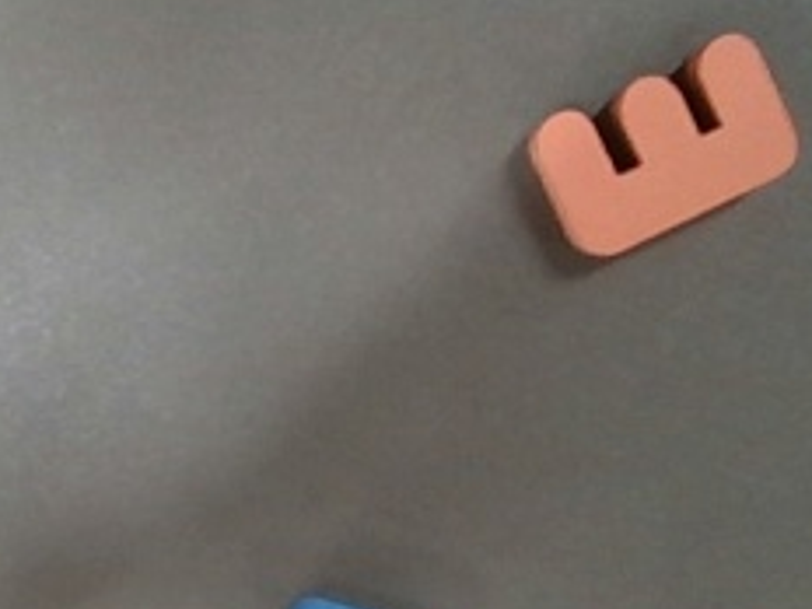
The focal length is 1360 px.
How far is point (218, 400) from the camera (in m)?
0.194
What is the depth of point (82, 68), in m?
0.191
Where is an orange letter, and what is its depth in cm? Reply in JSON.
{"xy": [691, 162], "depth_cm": 18.1}
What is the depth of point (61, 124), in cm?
19.1
